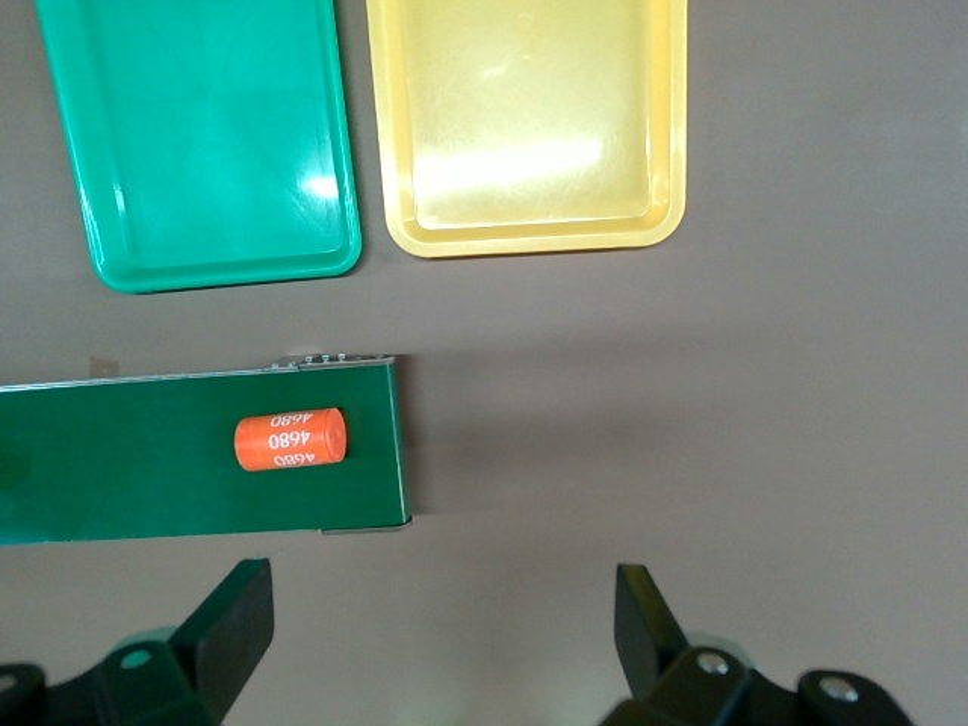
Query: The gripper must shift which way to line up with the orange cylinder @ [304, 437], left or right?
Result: Left
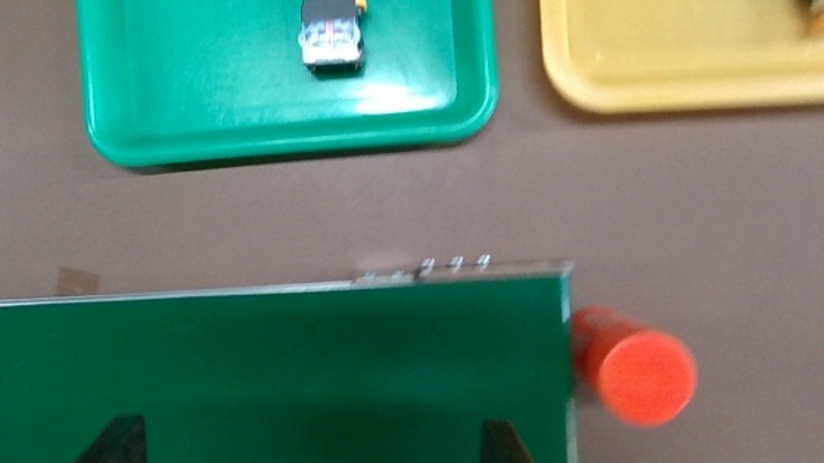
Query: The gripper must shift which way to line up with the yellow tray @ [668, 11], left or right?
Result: Right
